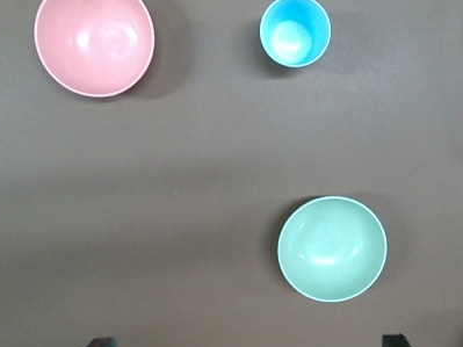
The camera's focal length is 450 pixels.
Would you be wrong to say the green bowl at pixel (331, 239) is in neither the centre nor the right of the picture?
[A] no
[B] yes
[B] yes
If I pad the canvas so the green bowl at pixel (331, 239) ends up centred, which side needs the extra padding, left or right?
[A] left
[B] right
[B] right
